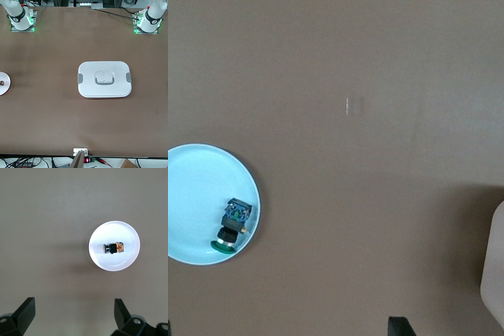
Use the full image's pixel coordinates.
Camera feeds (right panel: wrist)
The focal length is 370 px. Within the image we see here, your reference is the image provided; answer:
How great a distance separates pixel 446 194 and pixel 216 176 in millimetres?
350

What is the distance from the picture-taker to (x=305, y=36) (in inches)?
20.99

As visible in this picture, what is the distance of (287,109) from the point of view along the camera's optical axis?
1.777 ft

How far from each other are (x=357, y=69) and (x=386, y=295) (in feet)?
1.15

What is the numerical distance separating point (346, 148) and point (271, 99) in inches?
5.25

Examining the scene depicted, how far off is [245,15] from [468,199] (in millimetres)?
430

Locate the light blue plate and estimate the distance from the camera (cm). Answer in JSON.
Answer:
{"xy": [174, 195], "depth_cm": 53.9}

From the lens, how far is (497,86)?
0.56 meters

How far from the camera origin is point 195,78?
0.53m

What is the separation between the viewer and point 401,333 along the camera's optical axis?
0.429ft

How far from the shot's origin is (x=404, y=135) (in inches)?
21.96

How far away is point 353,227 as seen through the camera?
56.7 centimetres

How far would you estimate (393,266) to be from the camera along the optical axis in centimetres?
57.8

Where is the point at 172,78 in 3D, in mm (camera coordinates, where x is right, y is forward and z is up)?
(-241, 525, 133)

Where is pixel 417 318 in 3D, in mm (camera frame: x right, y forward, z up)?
(131, 589, -243)
